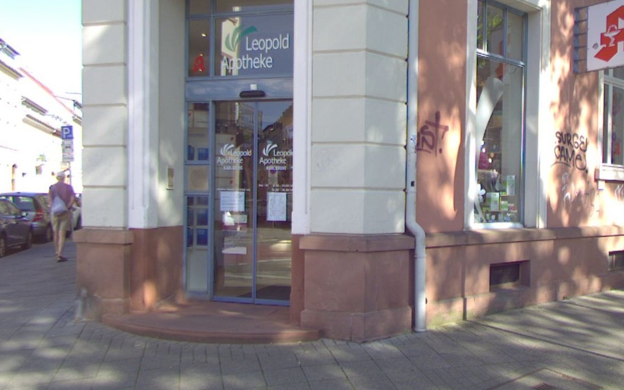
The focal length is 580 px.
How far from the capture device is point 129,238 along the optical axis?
20.1 feet

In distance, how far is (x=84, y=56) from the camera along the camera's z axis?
244 inches

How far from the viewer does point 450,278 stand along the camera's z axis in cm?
586

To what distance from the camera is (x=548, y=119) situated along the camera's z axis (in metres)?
6.89

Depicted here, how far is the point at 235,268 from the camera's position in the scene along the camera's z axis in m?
9.55

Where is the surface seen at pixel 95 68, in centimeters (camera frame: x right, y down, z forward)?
(-216, -123, 628)

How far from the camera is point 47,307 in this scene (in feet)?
23.0

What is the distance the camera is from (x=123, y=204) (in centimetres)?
620

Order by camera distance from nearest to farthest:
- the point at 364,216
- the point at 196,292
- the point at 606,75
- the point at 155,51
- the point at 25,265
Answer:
the point at 364,216 → the point at 155,51 → the point at 196,292 → the point at 606,75 → the point at 25,265

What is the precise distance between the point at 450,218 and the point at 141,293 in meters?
3.23

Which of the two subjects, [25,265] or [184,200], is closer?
[184,200]

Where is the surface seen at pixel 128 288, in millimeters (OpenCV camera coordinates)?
(-1828, 915, 6157)

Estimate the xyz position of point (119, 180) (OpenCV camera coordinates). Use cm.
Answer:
(-192, -14, 621)

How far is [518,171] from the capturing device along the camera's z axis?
715 centimetres

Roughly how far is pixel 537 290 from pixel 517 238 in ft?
2.45

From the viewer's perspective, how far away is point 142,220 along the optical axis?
20.2 ft

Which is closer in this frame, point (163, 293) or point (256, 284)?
point (163, 293)

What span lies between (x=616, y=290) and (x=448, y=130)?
3655mm

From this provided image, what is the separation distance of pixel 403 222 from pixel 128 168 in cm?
287

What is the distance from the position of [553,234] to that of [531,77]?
6.21 feet

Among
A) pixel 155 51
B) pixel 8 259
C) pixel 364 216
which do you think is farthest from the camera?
pixel 8 259

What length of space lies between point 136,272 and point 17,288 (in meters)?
3.62
